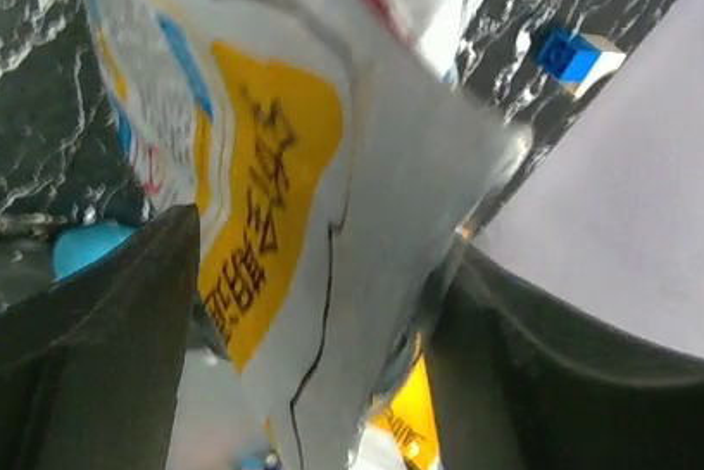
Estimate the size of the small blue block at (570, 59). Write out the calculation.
Physical size ≈ 4.5 cm
Opposite edges: (547, 42), (589, 72)
Size in pixels = sqrt((589 - 547)^2 + (72 - 42)^2) = 52 px
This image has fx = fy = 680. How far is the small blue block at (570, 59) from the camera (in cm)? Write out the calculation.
Depth = focal length * physical size / size in pixels = 680 * 4.5 / 52 = 58.8 cm
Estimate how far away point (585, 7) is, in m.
0.59
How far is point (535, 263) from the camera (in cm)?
77.0
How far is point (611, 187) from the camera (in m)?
0.71
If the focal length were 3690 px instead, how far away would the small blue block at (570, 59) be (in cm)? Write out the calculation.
Depth = focal length * physical size / size in pixels = 3690 * 4.5 / 52 = 319.3 cm
